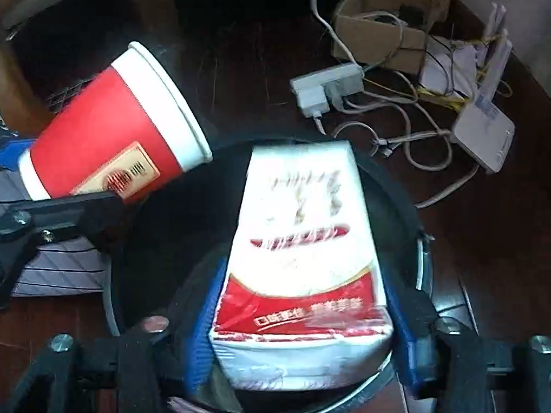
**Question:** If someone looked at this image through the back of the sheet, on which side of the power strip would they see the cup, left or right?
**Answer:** right

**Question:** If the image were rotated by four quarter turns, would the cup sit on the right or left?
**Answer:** left

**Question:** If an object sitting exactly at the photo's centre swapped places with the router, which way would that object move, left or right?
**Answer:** right

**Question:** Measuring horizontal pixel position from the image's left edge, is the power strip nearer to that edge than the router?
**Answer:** yes

